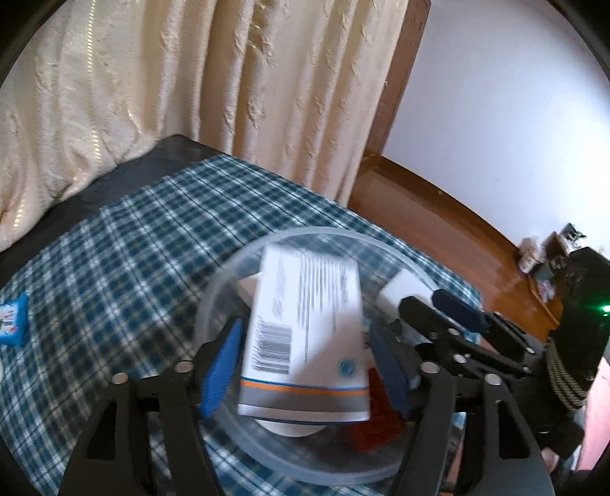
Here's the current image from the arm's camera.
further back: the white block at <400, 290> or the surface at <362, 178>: The surface at <362, 178>
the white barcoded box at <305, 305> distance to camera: 11.6 centimeters
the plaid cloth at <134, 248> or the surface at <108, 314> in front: The surface at <108, 314>
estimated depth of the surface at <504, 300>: 148.5 centimeters
